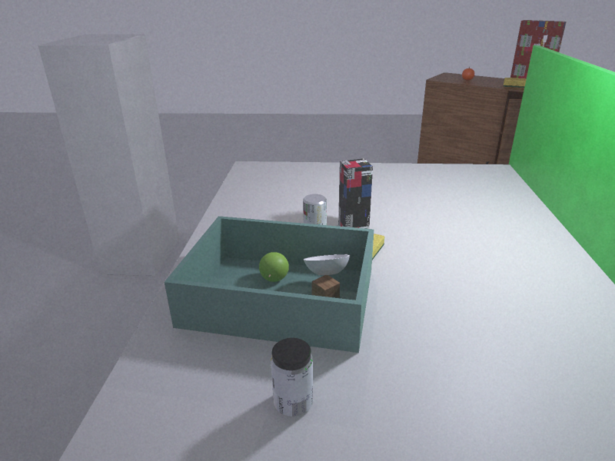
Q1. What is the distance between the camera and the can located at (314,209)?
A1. 126 cm

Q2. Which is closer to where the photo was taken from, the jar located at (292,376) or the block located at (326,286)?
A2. the jar

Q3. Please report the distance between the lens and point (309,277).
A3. 115 cm

